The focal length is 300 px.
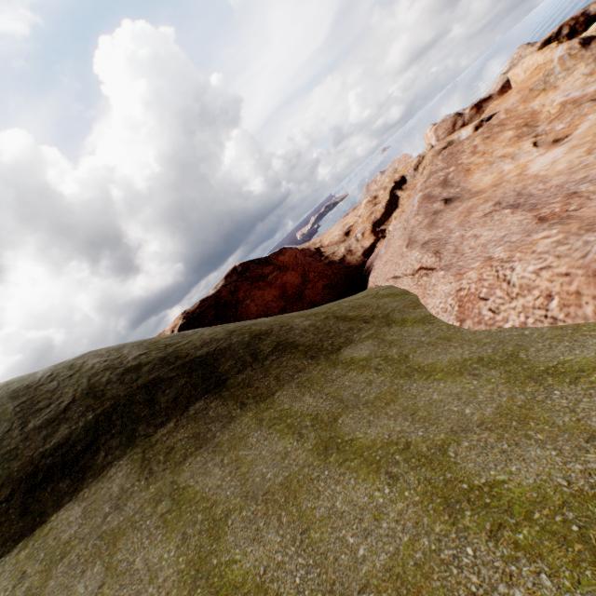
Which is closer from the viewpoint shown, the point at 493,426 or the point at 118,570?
the point at 493,426

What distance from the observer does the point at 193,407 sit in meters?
10.4

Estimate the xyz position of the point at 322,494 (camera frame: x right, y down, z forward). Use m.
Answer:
(0.45, 3.61, 5.46)

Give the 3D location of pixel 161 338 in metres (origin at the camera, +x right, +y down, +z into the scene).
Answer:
(-7.52, 2.23, 16.42)

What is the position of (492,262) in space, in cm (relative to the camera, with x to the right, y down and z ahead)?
(630, -116, 966)

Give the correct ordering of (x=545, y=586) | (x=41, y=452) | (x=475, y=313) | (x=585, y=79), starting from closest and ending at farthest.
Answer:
1. (x=545, y=586)
2. (x=475, y=313)
3. (x=41, y=452)
4. (x=585, y=79)

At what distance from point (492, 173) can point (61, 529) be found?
2696 cm

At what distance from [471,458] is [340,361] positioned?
6.24 m

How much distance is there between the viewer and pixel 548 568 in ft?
9.52

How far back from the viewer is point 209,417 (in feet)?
32.1

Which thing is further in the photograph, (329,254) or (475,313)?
(329,254)

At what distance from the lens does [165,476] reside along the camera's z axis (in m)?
8.19

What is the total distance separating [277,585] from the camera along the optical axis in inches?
167

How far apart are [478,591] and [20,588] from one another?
943cm

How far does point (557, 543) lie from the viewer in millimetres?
3047

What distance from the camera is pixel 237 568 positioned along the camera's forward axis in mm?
4809

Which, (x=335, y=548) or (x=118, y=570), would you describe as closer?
(x=335, y=548)

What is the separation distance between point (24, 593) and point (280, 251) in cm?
2779

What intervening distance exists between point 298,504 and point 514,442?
3.78 metres

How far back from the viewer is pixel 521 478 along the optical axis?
3906mm

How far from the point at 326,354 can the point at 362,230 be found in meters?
30.3

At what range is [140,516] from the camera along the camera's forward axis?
7.15 m

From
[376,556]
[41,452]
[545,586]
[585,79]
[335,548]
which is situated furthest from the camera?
[585,79]
